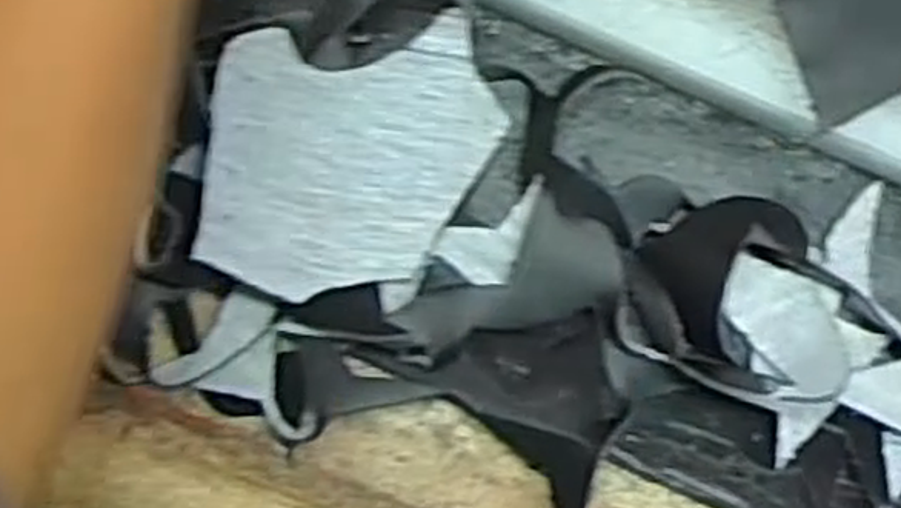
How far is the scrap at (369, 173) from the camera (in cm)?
45.1
